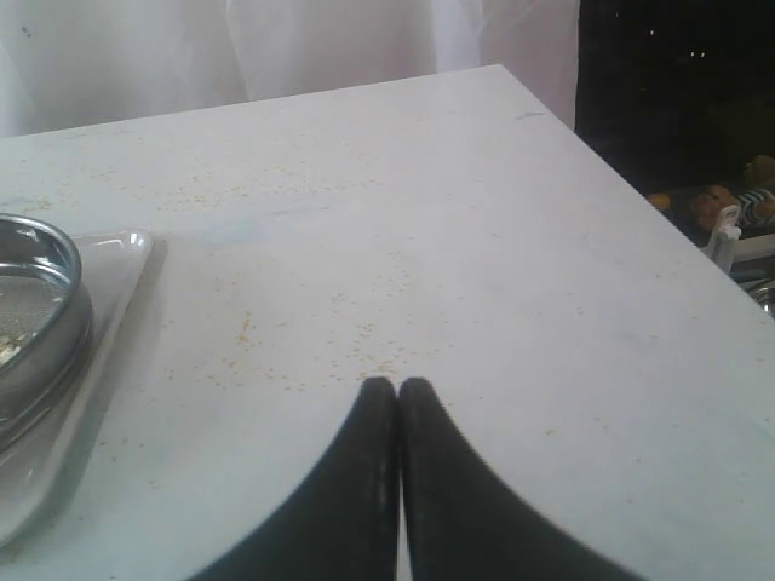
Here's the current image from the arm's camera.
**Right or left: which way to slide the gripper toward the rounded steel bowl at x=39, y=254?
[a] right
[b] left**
b

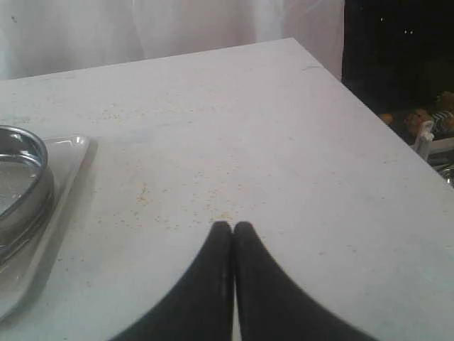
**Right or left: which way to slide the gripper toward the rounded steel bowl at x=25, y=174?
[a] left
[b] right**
a

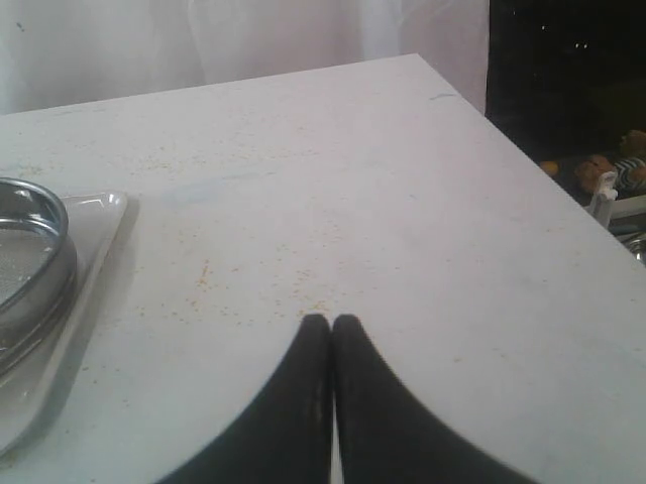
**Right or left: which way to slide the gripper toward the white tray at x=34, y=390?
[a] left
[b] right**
a

